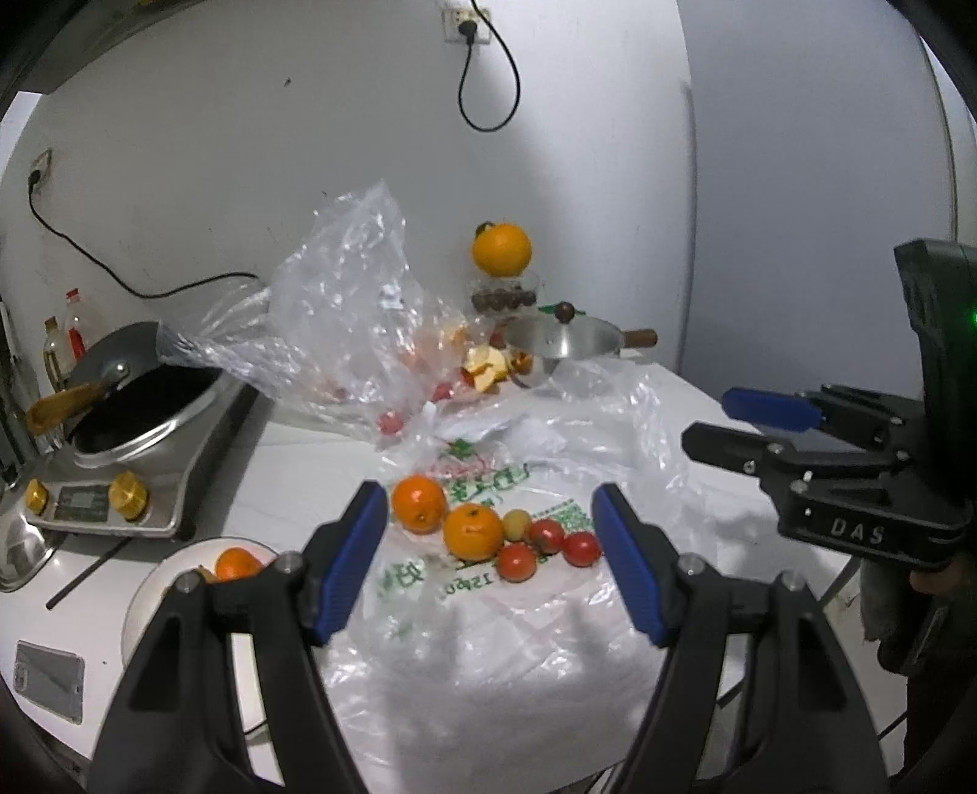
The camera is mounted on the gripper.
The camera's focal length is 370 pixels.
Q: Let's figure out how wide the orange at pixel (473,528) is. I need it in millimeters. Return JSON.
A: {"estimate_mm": 44}
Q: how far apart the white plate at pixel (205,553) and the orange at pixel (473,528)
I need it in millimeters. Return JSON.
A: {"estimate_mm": 228}
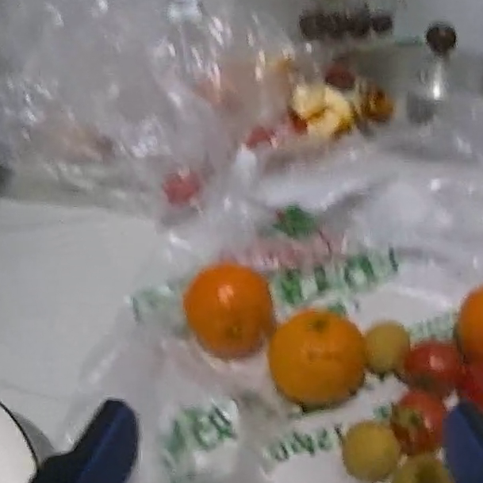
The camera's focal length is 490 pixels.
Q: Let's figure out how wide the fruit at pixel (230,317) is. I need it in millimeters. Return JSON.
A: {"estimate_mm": 43}
